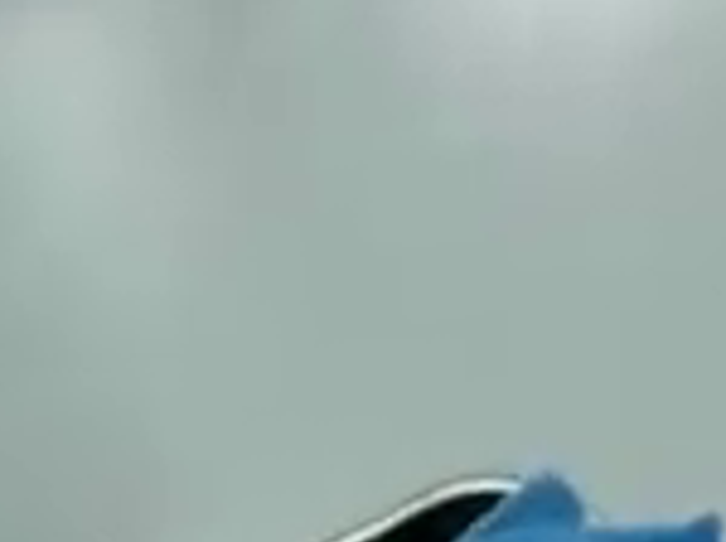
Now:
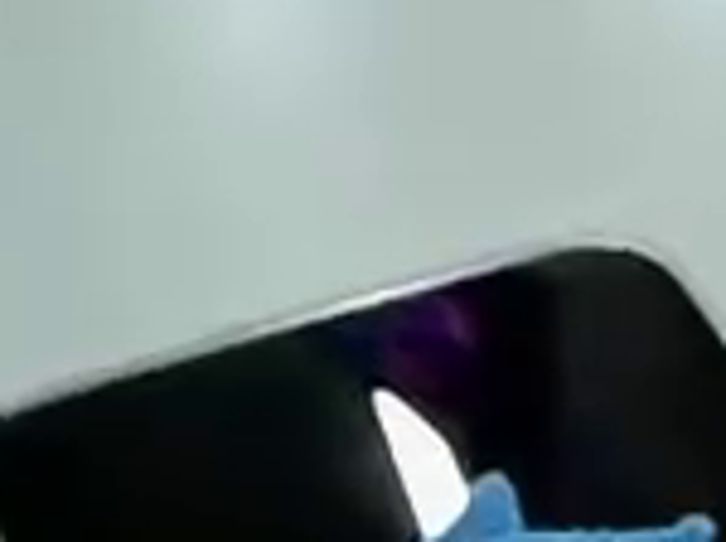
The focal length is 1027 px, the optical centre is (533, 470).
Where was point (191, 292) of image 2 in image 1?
out of view
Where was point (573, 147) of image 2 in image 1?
[422, 323]
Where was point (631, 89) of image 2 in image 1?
[475, 237]
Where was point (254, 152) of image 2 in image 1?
[65, 382]
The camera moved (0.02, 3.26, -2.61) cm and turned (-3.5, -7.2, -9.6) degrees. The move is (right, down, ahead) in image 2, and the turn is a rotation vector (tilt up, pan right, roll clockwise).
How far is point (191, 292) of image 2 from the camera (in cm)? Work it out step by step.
In image 1: out of view, so can't triangulate
Depth ≈ 20.8 cm
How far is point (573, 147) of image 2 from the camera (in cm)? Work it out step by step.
In image 1: (422, 323)
Lens distortion: too large to triangulate
Depth ≈ 23.8 cm
